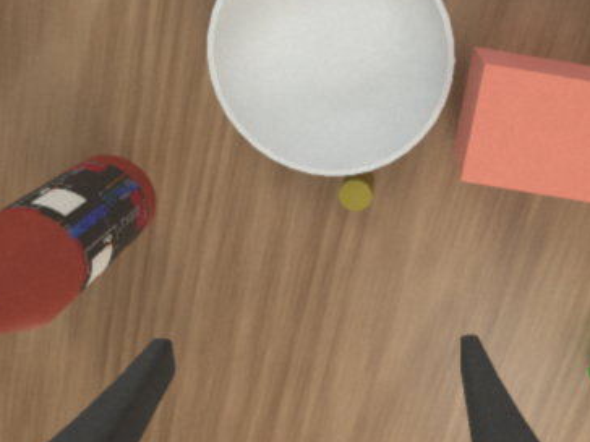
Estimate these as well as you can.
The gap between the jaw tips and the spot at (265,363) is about thirty-five centimetres.
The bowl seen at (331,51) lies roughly twenty-seven centimetres from the fingertips.
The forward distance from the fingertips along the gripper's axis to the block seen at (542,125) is twenty-one centimetres.
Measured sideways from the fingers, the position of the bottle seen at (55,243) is fourteen centimetres left.
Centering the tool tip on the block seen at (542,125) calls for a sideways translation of eight centimetres right.
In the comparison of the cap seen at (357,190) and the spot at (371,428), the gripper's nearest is the cap seen at (357,190).
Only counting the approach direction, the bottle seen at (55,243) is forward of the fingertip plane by eighteen centimetres.
